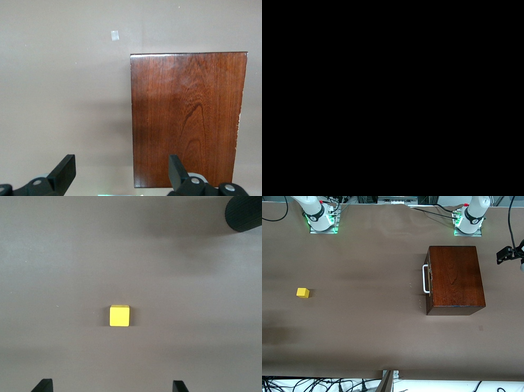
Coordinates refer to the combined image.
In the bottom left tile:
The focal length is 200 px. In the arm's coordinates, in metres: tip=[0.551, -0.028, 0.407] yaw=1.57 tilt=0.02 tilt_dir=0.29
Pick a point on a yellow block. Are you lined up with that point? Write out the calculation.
Yellow block: pixel (119, 315)
Spot straight below the gripper: (121, 315)
Error right in the image ≈ -0.006 m
Error up in the image ≈ 0.000 m
Image right, in the arm's axes = (cos(yaw), sin(yaw)) = (cos(1.57), sin(1.57)) = (0.001, 1.000)
Image up, in the arm's axes = (-sin(yaw), cos(yaw)) = (-1.000, 0.001)
Move = error right * image right + error up * image up = -0.006 * (0.001, 1.000) + 0.000 * (-1.000, 0.001) = (0.000, -0.006) m
New position = tip + move = (0.551, -0.028) + (0.000, -0.006) = (0.551, -0.034) m
Distance to move = sqrt(0.000^2 + (-0.006)^2) = 0.006 m
Lined up (within 0.02 m)? 0.006 < 0.02, so yes
